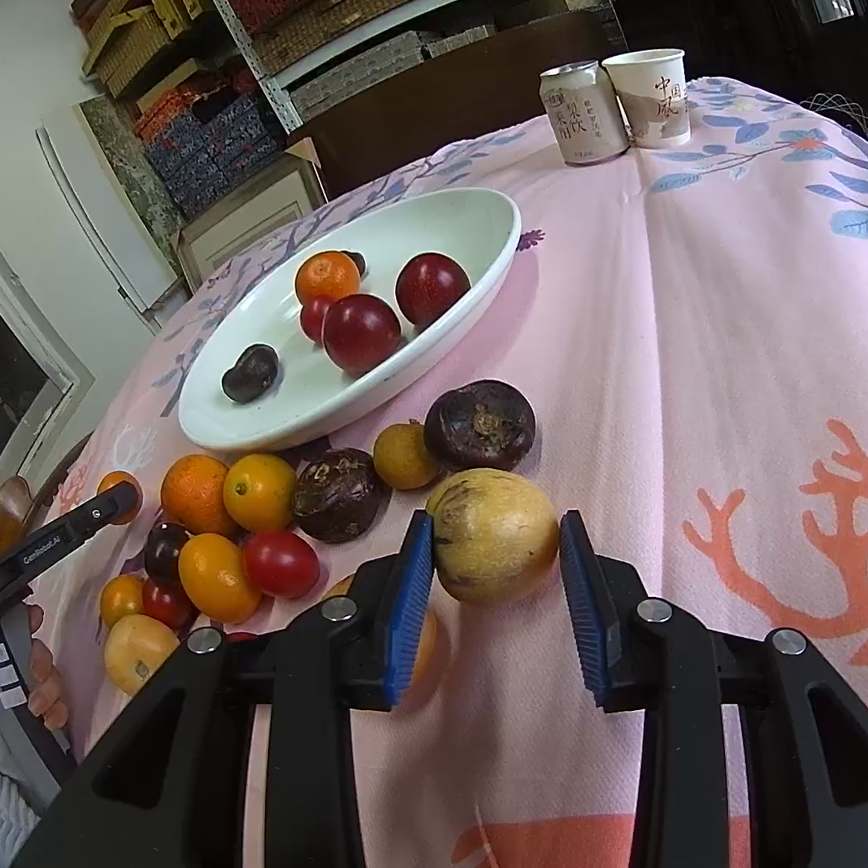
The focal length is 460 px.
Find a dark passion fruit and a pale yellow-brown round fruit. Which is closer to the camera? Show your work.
Dark passion fruit: pixel (481, 426), depth ≈ 16.0 cm
Pale yellow-brown round fruit: pixel (493, 519), depth ≈ 11.0 cm
Comparison: 11.0 < 16.0
Answer: pale yellow-brown round fruit
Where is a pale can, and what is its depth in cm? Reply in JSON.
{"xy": [576, 93], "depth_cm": 30.7}
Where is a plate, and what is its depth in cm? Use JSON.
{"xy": [473, 228], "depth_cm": 29.2}
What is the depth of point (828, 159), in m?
0.209
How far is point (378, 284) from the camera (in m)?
0.315
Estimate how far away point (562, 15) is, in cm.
76.4
